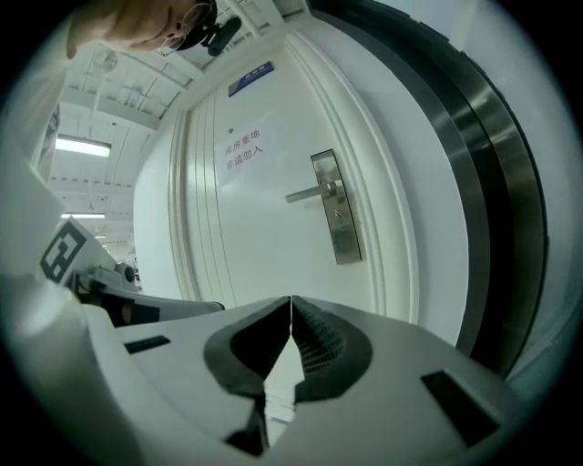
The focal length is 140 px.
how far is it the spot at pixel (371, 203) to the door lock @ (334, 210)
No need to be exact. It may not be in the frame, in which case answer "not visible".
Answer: around 10 cm
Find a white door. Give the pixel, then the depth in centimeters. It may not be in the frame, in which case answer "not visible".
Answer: (265, 227), 46 cm
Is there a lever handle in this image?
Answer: yes
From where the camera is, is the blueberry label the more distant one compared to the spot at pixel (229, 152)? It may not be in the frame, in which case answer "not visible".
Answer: not visible
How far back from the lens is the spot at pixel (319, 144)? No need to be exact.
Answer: around 39 cm
